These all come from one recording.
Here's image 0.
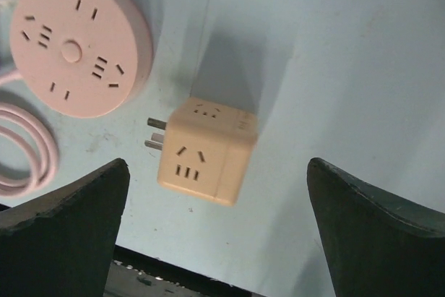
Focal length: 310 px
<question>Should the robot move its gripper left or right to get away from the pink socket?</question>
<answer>right</answer>
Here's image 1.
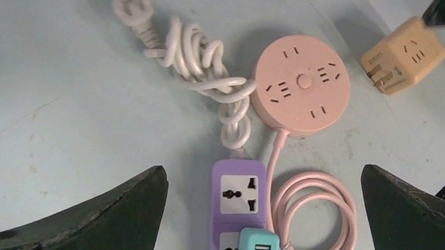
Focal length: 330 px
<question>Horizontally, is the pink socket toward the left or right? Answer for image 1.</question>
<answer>right</answer>
